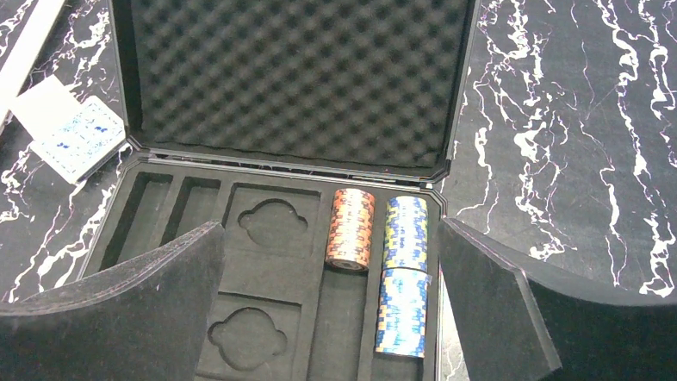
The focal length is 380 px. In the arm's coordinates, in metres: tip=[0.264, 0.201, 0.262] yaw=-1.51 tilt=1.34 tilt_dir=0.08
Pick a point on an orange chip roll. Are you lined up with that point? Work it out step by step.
Orange chip roll: at (355, 203)
Spot straight below the gripper: (348, 303)
Offset right in the image ≈ 0.010 m
Offset up in the image ≈ 0.082 m
Image right, in the arm's axes = (cos(yaw), sin(yaw)) = (cos(-1.51), sin(-1.51)) = (0.061, -0.998)
Image up, in the arm's axes = (-sin(yaw), cos(yaw)) = (0.998, 0.061)
Move = offset right × image right + offset up × image up = 0.010 × (0.061, -0.998) + 0.082 × (0.998, 0.061) = (0.082, -0.005) m
Goal = tip + move = (0.264, 0.201) + (0.082, -0.005) = (0.346, 0.196) m
Length of the move = √(0.082² + (-0.005)²) = 0.082 m
Lined up (within 0.02 m)? 0.082 ≥ 0.02, so no
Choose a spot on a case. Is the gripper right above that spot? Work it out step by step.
Case: at (294, 66)
Spot straight below the gripper: (348, 303)
Offset right in the image ≈ -0.044 m
Offset up in the image ≈ 0.206 m
Image right, in the arm's axes = (cos(yaw), sin(yaw)) = (cos(-1.51), sin(-1.51)) = (0.061, -0.998)
Image up, in the arm's axes = (-sin(yaw), cos(yaw)) = (0.998, 0.061)
Move = offset right × image right + offset up × image up = -0.044 × (0.061, -0.998) + 0.206 × (0.998, 0.061) = (0.203, 0.056) m
Goal = tip + move = (0.264, 0.201) + (0.203, 0.056) = (0.467, 0.257) m
Length of the move = √(0.203² + 0.056²) = 0.211 m
Lined up (within 0.02 m)? 0.211 ≥ 0.02, so no
